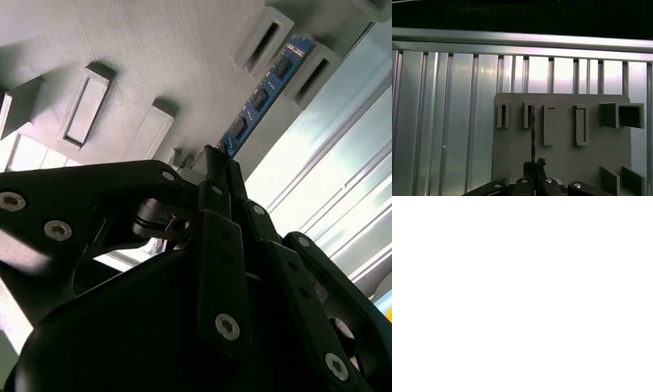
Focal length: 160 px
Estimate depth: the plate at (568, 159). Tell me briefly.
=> 239 mm or so.
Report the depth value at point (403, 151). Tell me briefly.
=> I'd estimate 241 mm.
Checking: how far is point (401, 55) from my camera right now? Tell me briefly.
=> It's roughly 253 mm from the lens.
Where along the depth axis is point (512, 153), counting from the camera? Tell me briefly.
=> Maybe 239 mm.
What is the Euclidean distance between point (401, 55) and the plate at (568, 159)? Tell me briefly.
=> That's roughly 305 mm.
